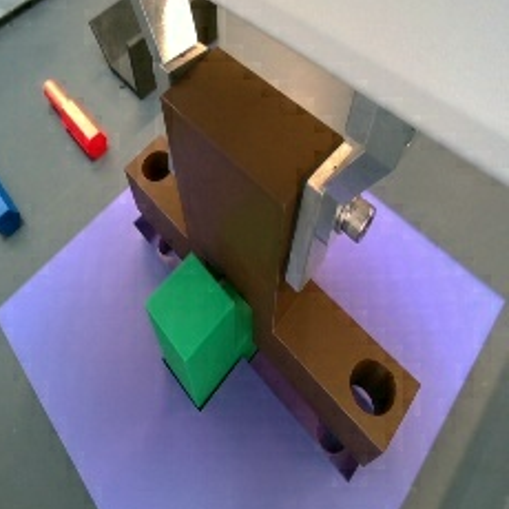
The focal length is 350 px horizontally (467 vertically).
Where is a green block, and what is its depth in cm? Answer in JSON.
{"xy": [202, 326], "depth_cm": 15.6}
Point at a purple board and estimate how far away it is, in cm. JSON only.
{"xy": [237, 476], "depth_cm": 18.0}
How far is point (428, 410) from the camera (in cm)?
18.8
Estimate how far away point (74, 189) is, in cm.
33.8
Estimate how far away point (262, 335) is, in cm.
18.7
